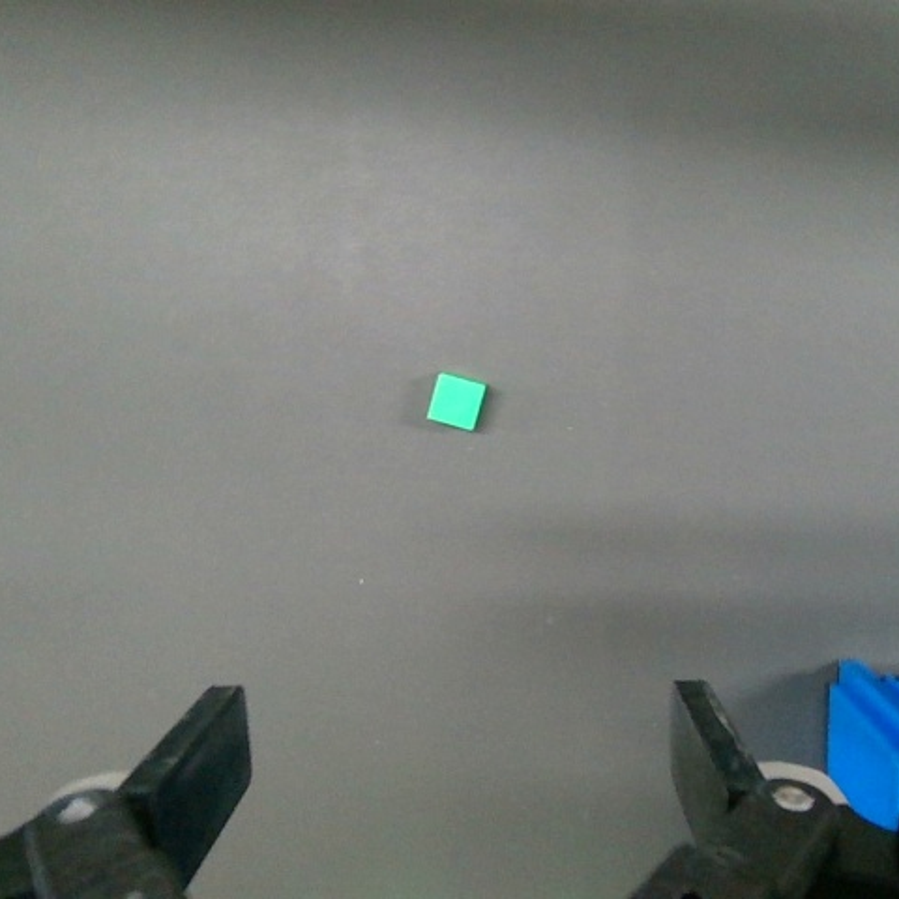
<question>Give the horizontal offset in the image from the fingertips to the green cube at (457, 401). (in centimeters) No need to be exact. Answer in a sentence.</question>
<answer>The lateral move that lines the hand up with the green cube at (457, 401) is 3 centimeters left.</answer>
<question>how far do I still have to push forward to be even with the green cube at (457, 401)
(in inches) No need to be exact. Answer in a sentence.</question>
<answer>The axial distance from the jaws to the green cube at (457, 401) is 16 inches.</answer>
